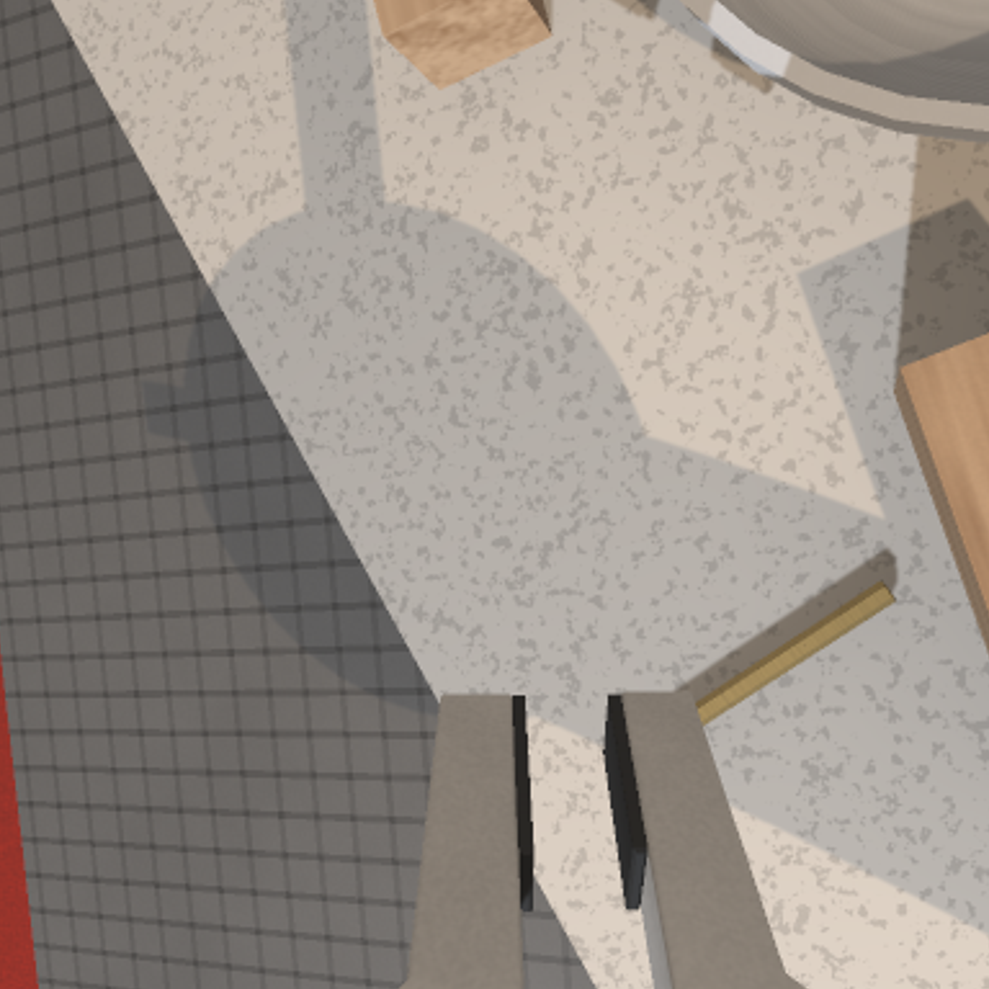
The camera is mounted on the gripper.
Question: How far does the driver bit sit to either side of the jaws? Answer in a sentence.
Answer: The horizontal offset in the image from the tool tip to the driver bit is 1.8 in to the right.

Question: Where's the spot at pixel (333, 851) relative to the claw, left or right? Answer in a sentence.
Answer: The spot at pixel (333, 851) is positioned to the gripper's left.

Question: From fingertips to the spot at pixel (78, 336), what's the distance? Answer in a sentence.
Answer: From the fingertips, the distance to the spot at pixel (78, 336) comes to 6.8 in.

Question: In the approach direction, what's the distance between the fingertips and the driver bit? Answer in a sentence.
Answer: The gripper's remaining advance to be level with the driver bit is 1.6 in.

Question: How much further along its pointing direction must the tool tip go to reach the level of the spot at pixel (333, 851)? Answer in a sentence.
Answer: Along the gripper's pointing direction, the spot at pixel (333, 851) lies ahead of the fingertips by 2.0 in.

